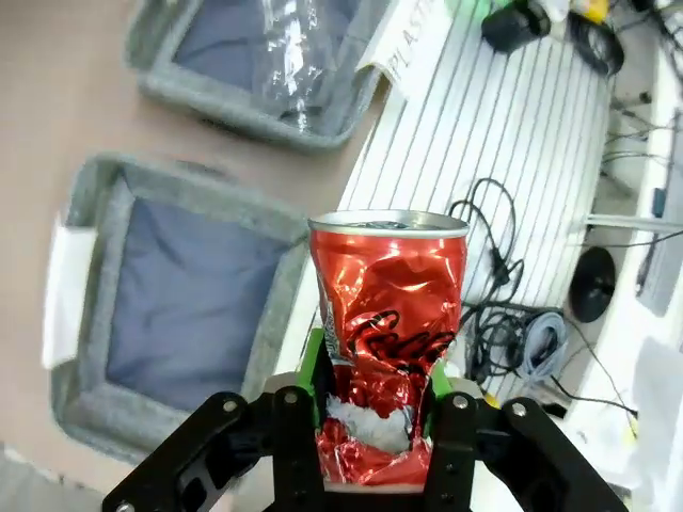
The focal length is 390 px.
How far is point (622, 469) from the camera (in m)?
0.546
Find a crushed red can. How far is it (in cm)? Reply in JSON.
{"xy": [390, 266], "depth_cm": 10.5}
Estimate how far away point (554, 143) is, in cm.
62.5
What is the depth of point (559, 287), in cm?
66.6
